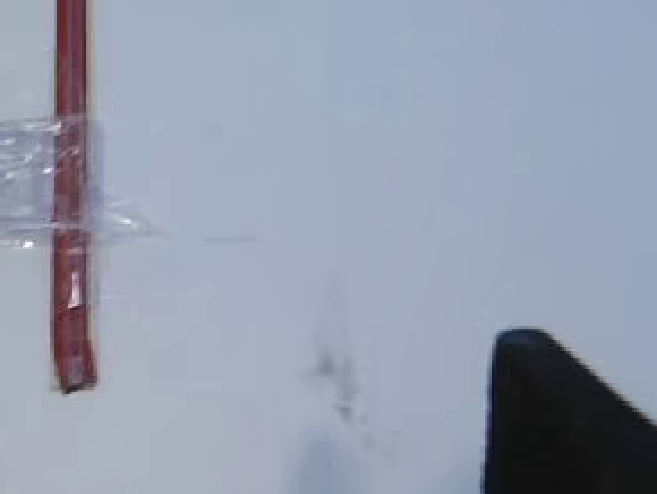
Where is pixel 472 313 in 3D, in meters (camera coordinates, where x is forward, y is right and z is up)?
(0.318, 0.040, -0.018)

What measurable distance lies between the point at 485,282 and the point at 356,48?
0.090m

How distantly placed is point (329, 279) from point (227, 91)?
0.072m

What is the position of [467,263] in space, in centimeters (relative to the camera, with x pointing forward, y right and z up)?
(32.6, 4.0, -0.4)

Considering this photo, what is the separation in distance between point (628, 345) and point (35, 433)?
161 mm

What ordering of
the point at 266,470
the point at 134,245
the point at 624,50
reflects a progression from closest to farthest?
the point at 266,470 < the point at 134,245 < the point at 624,50

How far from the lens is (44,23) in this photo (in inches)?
13.88

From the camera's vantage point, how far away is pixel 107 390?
0.297m

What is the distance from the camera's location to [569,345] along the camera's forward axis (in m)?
0.317

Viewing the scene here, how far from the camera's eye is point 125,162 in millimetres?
330

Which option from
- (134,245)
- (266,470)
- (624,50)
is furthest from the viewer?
(624,50)

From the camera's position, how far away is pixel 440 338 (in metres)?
0.314

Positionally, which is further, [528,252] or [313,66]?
[313,66]

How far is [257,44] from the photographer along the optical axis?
0.357 meters

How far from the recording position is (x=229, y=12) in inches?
14.25

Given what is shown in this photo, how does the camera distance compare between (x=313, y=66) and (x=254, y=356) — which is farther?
(x=313, y=66)

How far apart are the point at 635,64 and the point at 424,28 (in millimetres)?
69

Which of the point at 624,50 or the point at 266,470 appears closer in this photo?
the point at 266,470

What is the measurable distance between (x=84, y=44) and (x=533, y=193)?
0.149m

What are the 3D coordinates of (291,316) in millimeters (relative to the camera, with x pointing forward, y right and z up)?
(312, -11, -19)

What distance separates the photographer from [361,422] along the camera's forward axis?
0.300 metres

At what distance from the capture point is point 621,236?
335mm

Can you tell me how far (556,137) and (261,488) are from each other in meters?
0.143
